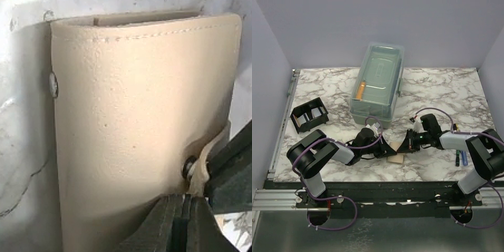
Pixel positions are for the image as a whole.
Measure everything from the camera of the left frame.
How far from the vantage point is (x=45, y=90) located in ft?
0.410

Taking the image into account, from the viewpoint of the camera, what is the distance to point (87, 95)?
118 mm

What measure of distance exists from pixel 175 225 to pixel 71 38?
5.4 cm

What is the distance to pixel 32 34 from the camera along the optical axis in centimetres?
11.8

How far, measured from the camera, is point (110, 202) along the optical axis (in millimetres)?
131

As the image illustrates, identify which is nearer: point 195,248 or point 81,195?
point 195,248

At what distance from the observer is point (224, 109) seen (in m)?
0.159

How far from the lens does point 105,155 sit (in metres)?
0.125

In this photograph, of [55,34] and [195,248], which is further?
[55,34]

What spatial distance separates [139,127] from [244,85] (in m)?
0.118

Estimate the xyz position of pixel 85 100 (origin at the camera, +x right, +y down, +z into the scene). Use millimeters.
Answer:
(-10, -7, 118)

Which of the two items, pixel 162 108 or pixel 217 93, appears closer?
pixel 162 108

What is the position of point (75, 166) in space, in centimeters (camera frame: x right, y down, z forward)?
(-1.4, 1.2, 12.7)

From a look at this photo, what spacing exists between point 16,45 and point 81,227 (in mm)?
56

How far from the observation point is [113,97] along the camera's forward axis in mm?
119

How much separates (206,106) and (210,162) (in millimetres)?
19

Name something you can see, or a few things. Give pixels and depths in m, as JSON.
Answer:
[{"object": "tan pouch", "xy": [136, 118], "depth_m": 0.124}]

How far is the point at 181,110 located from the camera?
135 mm
